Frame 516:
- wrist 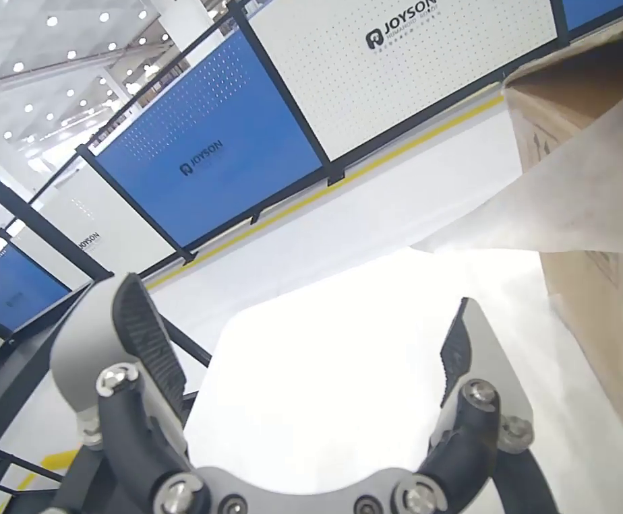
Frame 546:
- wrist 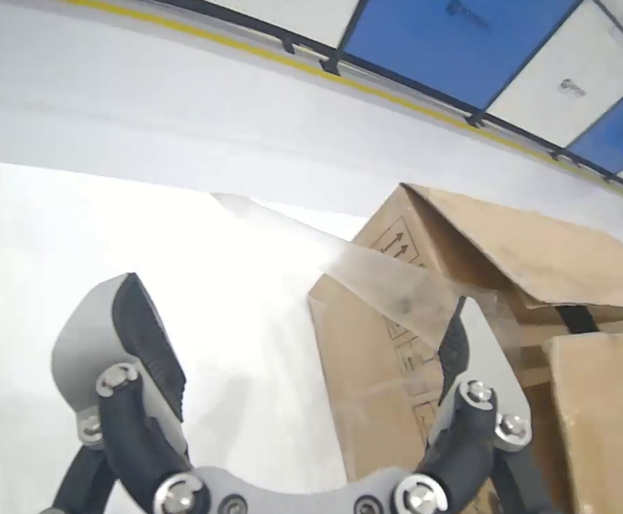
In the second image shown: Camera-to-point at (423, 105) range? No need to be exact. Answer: 268 cm
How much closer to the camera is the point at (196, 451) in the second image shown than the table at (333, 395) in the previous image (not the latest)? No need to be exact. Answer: 6 cm
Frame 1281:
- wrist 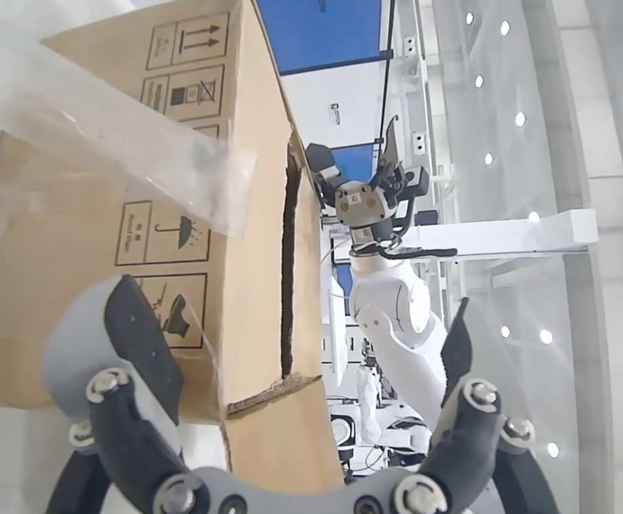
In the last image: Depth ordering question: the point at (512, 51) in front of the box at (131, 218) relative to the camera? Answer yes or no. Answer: no
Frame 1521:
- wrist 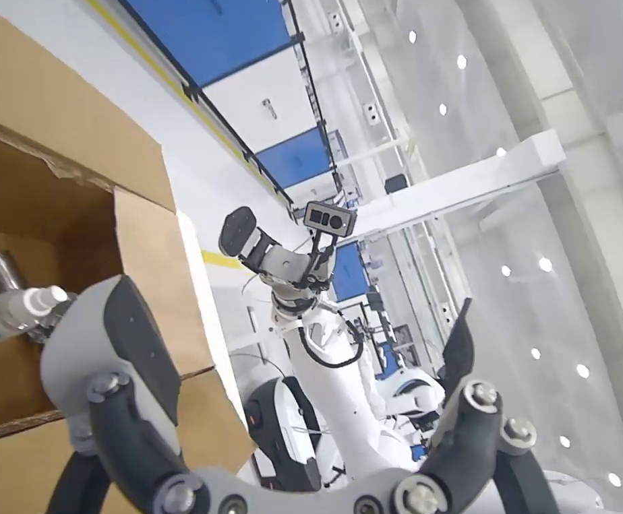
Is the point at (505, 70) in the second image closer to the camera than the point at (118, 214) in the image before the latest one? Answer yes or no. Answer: no
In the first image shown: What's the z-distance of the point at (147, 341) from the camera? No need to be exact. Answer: 10 cm
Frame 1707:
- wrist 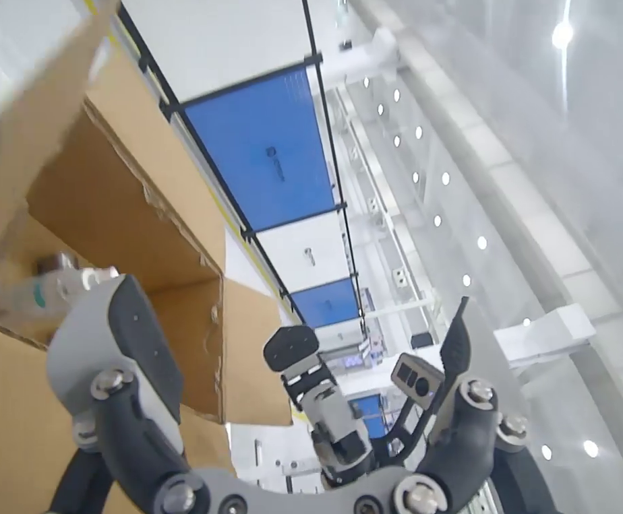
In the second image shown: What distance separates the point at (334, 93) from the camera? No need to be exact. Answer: 211 cm
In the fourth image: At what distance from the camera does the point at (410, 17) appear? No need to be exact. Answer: 607 cm
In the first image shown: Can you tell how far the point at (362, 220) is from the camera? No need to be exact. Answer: 174 cm
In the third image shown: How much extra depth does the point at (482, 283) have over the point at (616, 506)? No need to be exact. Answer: 292 cm
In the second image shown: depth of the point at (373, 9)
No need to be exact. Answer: 206 cm
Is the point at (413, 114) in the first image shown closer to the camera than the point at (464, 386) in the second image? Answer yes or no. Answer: no
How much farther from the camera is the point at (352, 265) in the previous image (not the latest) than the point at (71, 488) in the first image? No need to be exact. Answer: 672 cm
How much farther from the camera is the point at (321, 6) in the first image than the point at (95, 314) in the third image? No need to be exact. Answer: 175 cm
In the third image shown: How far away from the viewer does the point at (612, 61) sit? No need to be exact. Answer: 437 cm
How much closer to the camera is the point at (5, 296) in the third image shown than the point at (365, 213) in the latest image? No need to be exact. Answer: 718 cm
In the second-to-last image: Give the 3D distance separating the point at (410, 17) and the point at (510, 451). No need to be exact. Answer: 764 cm
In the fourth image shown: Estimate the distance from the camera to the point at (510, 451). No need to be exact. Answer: 7 cm
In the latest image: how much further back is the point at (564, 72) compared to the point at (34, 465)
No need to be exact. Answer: 431 cm
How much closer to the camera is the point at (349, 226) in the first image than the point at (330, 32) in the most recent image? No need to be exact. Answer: 530 cm
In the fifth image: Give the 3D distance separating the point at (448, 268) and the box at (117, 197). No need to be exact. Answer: 725 cm
